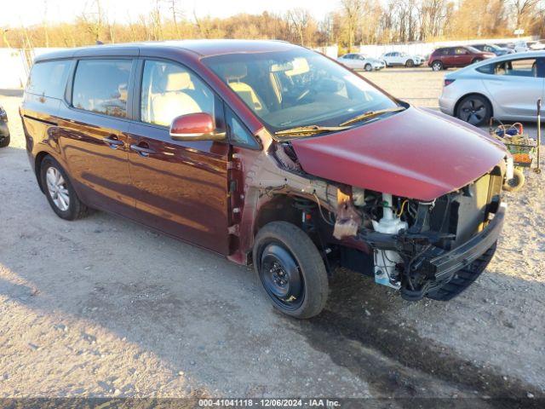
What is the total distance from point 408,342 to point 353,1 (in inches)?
2540

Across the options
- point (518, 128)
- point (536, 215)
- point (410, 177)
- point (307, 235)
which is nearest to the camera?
point (410, 177)

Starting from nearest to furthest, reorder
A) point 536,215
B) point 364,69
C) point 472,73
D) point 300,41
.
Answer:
point 536,215
point 472,73
point 364,69
point 300,41

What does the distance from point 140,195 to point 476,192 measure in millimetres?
2814

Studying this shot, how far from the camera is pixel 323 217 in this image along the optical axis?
306 cm

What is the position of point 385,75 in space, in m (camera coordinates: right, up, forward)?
(7.49, 8.57, 30.91)

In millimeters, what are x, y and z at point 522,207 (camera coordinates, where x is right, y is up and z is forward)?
(2865, -34, 5336)

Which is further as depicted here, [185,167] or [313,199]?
[185,167]

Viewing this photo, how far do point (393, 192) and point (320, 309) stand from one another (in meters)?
1.09

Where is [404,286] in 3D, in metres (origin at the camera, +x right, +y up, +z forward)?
(0.83, -0.52, 2.95)

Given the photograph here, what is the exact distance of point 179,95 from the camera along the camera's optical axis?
3.80 metres

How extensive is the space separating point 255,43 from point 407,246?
8.26ft

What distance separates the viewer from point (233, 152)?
339 cm

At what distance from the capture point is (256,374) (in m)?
2.93

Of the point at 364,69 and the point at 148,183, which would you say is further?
the point at 364,69

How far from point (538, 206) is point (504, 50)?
107ft

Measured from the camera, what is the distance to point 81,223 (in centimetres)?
556

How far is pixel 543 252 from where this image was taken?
4.25 metres

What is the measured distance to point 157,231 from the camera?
14.3ft

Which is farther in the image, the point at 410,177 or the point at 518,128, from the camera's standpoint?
the point at 518,128

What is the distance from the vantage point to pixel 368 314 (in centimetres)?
350

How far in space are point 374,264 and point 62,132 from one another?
3.67m

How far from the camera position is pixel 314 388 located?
2785 millimetres
